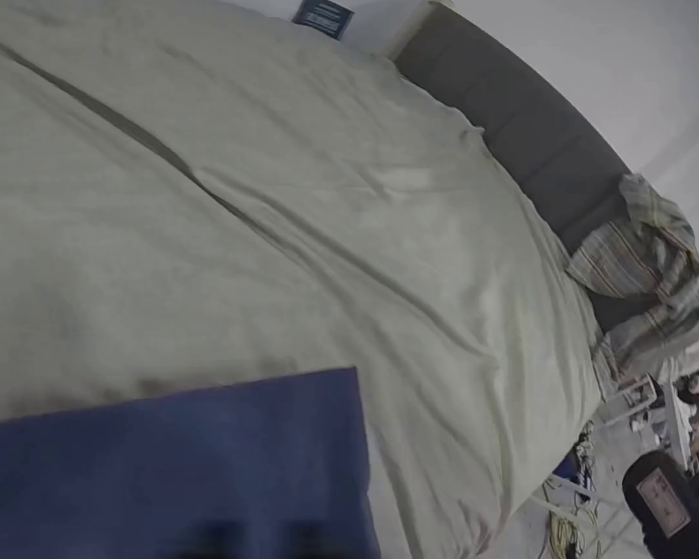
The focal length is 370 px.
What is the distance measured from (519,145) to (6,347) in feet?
3.456

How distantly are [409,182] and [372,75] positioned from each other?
1.582 ft

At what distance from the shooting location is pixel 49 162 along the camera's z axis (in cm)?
21.2

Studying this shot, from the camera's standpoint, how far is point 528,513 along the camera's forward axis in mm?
1190

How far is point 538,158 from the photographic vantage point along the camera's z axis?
0.858 m

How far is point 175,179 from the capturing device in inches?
10.79

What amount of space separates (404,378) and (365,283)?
9.2 centimetres

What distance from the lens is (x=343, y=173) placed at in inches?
17.30

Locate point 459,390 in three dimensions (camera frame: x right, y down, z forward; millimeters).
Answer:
(111, 102, 347)

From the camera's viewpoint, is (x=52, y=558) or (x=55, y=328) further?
(x=55, y=328)

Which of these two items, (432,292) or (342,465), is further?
(432,292)

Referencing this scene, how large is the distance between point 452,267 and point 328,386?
0.317m

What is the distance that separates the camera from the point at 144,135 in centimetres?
28.2

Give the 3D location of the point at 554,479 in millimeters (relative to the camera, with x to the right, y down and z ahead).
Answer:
(917, 759, 1286)

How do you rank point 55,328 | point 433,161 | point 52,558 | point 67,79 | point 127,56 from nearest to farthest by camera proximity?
1. point 52,558
2. point 55,328
3. point 67,79
4. point 127,56
5. point 433,161

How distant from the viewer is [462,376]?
36.3cm

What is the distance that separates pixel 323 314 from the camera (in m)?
0.291

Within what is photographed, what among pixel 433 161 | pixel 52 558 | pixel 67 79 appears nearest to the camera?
pixel 52 558

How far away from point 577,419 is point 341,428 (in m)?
0.530

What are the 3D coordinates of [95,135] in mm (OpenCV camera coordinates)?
(-201, -135, 252)

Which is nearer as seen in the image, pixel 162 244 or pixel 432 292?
pixel 162 244

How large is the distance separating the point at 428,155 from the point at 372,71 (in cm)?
38.9

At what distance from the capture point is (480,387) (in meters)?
0.372
